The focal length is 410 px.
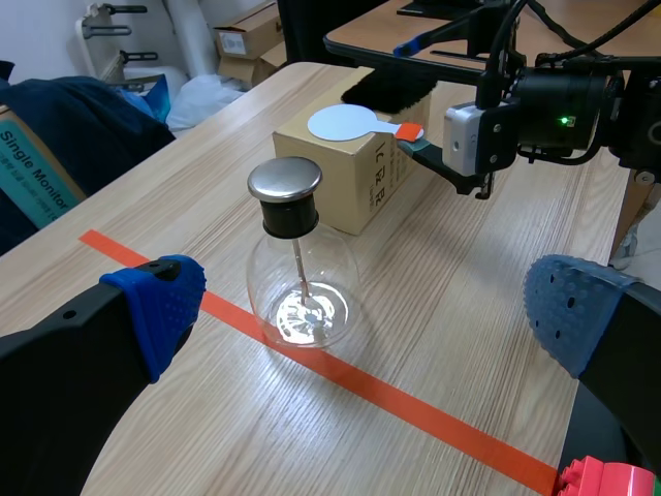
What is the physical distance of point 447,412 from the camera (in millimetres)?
302

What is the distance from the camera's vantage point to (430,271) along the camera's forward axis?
1.301 ft

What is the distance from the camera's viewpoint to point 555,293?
0.098 m

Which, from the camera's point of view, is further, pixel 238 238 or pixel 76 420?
pixel 238 238

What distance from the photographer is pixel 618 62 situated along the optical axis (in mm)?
241

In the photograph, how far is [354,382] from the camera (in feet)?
1.067

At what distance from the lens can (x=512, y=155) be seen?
0.269m

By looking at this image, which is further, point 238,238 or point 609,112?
point 238,238

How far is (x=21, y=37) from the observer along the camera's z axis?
1398 mm

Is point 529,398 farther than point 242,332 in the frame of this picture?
No

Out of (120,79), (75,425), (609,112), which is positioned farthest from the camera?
(120,79)

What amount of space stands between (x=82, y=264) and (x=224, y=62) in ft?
6.790

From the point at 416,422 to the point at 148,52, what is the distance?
8.481 ft

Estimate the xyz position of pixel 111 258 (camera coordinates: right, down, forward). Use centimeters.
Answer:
(-24.8, 0.2, 44.9)

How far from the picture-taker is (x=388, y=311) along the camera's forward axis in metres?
0.369

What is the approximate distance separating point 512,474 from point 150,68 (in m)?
2.426

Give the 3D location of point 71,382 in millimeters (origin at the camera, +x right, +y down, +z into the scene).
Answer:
(-46, 22, 70)

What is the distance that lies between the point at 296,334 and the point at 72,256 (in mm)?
297

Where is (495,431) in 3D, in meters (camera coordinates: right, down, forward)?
(0.116, 0.126, 0.290)

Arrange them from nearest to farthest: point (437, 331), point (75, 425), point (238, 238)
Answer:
point (75, 425), point (437, 331), point (238, 238)

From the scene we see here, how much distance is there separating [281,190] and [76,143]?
1.438ft

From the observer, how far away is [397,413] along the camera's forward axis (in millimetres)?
305

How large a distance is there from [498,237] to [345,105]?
0.208m
